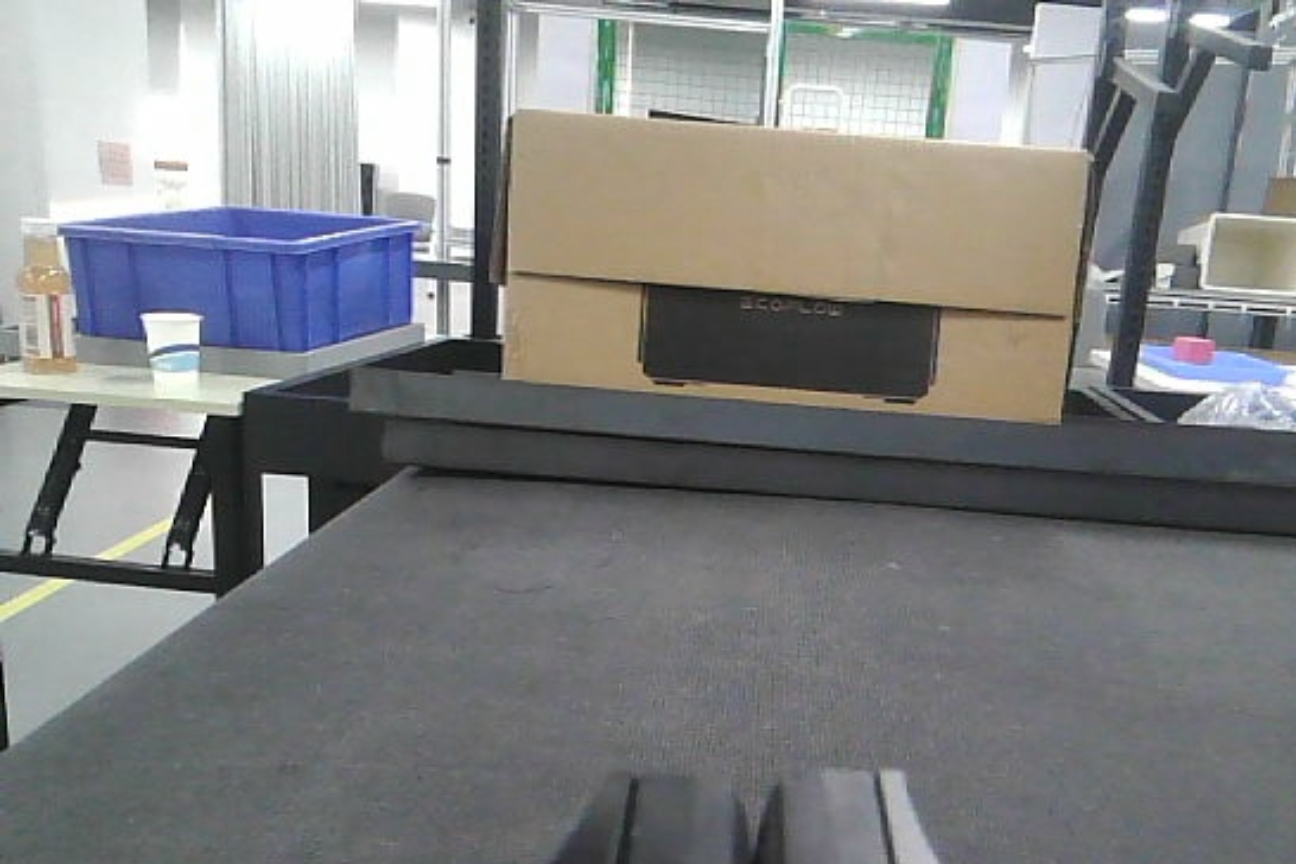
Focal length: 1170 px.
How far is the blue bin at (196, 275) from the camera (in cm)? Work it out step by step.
Real size ~ 46.0 cm
Edges: (70, 269), (411, 287)
Size in the image = sqrt((411 - 70)**2 + (287 - 269)**2) = 341 px
Depth = focal length * real size / size in the image = 1170 * 46.0 / 341 = 157.8 cm
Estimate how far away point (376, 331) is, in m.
1.717
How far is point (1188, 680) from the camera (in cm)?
64.3
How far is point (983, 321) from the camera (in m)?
0.941
